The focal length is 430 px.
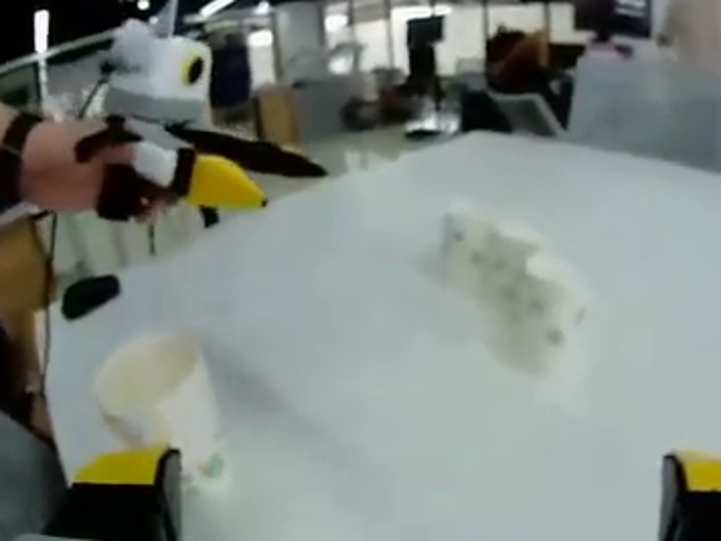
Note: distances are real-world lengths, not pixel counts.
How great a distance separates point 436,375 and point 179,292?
1.145 feet

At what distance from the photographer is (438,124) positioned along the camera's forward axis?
5.014 meters

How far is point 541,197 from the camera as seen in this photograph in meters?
0.663

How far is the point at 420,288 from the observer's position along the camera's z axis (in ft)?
1.493

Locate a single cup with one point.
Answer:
[158,394]

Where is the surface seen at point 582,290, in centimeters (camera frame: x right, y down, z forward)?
(16.3, 1.5, 28.9)

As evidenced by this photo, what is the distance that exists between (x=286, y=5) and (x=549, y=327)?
20.542 ft

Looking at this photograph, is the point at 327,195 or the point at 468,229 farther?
the point at 327,195

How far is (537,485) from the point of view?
0.225 meters

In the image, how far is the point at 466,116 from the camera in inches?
168.16

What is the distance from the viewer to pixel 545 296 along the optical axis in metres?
0.288

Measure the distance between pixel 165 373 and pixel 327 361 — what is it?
6.23 inches

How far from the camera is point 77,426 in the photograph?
1.026 ft

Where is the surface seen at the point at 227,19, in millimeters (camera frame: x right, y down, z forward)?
(-2000, -3540, 5197)

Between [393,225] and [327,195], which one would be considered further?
[327,195]

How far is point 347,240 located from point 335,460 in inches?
14.44

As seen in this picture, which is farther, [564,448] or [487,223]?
[487,223]

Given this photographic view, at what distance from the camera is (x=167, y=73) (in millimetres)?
265
